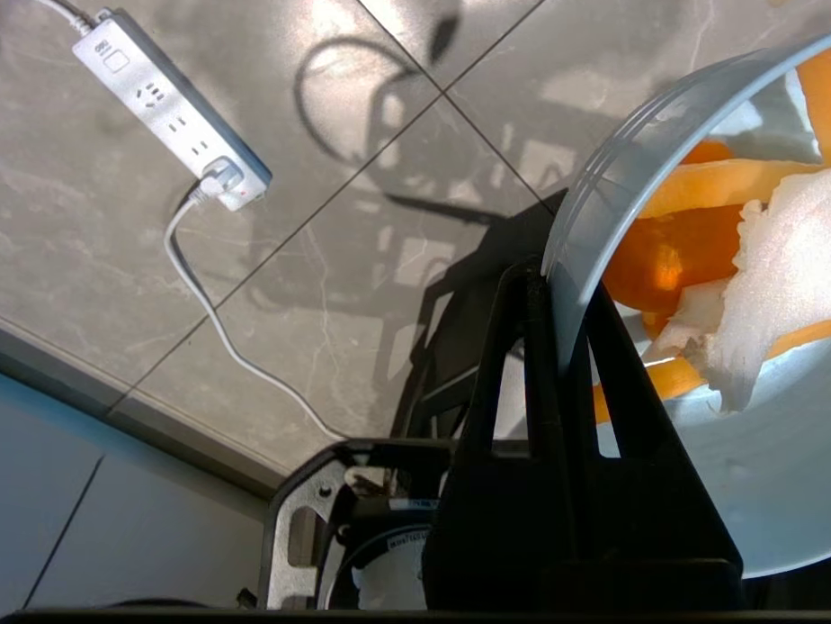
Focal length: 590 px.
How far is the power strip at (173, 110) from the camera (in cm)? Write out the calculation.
Actual span ≈ 6.2 cm
Edge pixels: (153, 131), (195, 89)
Span in pixels = √((195 − 153)² + (131 − 89)²) = 59 px
Distance from the camera = focal length × actual span ÷ span in pixels = 590 × 6.2 ÷ 59 = 62.0 cm
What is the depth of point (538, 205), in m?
0.762
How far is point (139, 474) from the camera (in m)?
0.779
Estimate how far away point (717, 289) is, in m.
0.113
